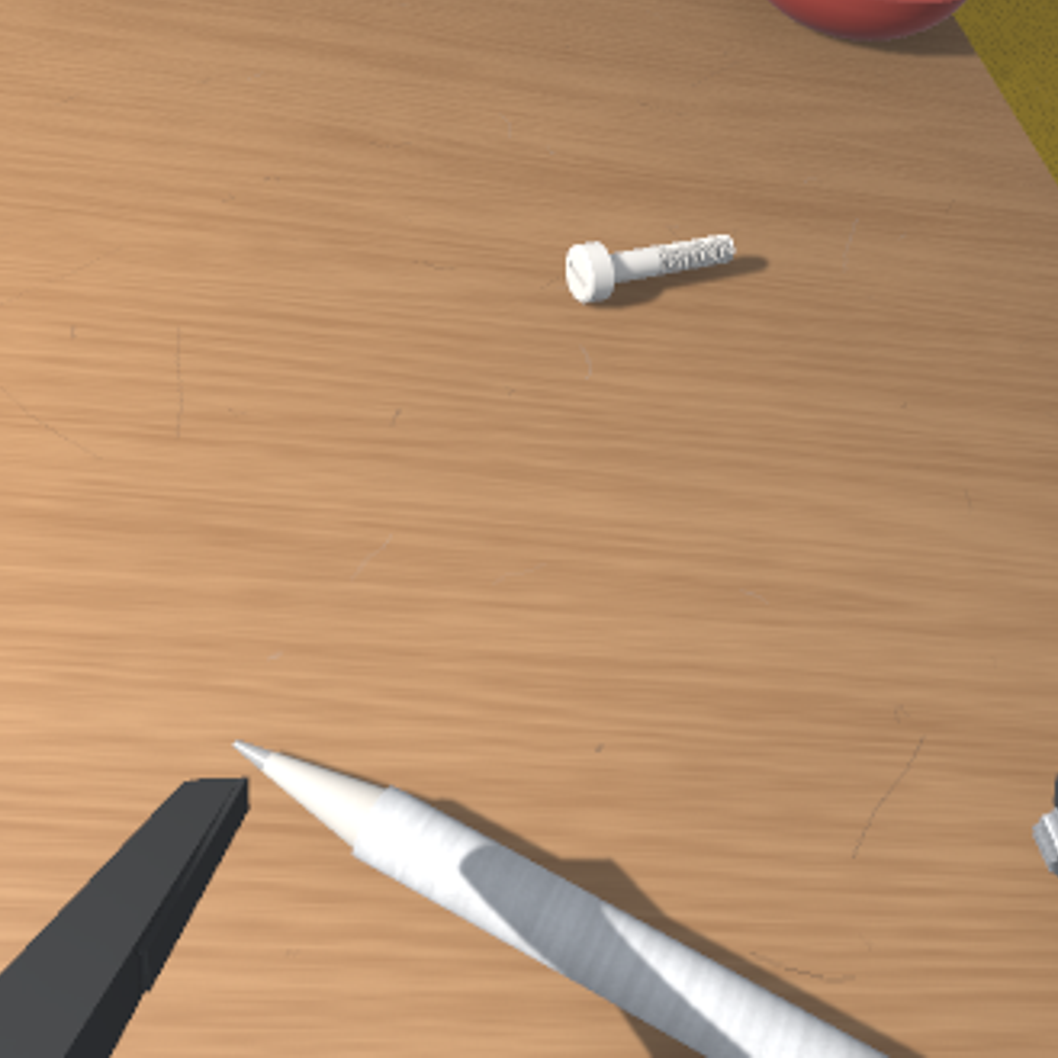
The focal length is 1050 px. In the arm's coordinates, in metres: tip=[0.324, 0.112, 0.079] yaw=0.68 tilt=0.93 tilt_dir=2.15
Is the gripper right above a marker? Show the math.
Marker: at (557, 921)
Going straight down, the gripper lands at: (604, 904)
Offset right in the picture ≈ -0.008 m
Offset up in the picture ≈ -0.003 m
Picture right, in the arm's axes = (cos(yaw), sin(yaw)) = (cos(0.68), sin(0.68)) = (0.778, 0.629)
Picture up, in the arm's axes = (-sin(yaw), cos(yaw)) = (-0.629, 0.778)
Move = offset right × picture right + offset up × picture up = -0.008 × (0.778, 0.629) + (-0.003) × (-0.629, 0.778) = (-0.004, -0.007) m
Target = tip + move = (0.324, 0.112) + (-0.004, -0.007) = (0.320, 0.105) m
Distance to move = √((-0.004)² + (-0.007)²) = 0.008 m
Lined up (within 0.02 m)? 0.008 < 0.02, so yes
